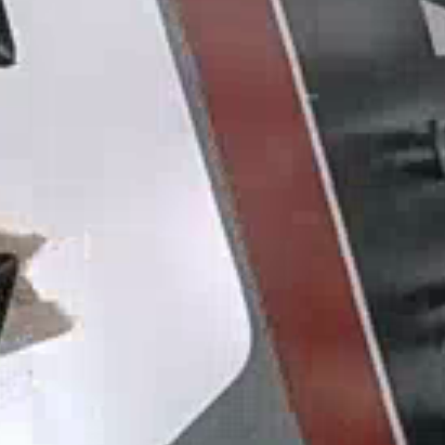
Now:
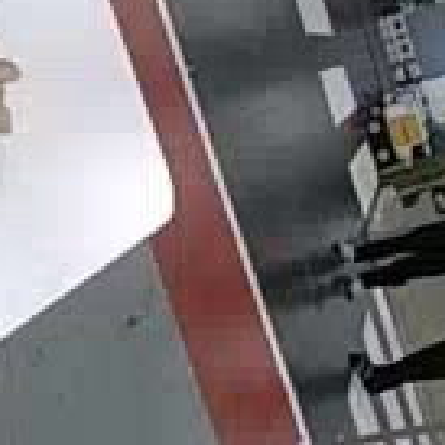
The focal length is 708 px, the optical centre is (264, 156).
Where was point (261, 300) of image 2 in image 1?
[374, 342]
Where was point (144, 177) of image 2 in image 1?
[206, 312]
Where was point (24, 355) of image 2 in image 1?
hidden
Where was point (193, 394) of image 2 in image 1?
out of view
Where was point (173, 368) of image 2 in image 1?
[275, 417]
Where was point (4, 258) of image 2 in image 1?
out of view
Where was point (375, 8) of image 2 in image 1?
out of view
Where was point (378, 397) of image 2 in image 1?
out of view
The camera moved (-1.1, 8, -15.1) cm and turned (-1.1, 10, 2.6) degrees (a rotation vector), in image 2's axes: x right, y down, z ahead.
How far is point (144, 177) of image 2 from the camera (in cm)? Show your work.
In image 1: (206, 312)
Lens distortion: small
Corrected for the turn = (206, 312) rotated by (1.1, -10, -2.6) degrees = (86, 308)
Disparity in y = 308 - 177 = 131 px
Pixels from centre = 308 - 156 = 152 px
Depth = (focal length · move down - pixels from centre · move ahead) / disparity = (708 · 8 - 152 · (-15.1)) / 131 = (5664 - (-2295.2)) / 131 = 7959.2 / 131 = 60.8 cm
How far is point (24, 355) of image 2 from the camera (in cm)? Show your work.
In image 1: hidden, so can't triangulate
Depth ≈ 173.8 cm
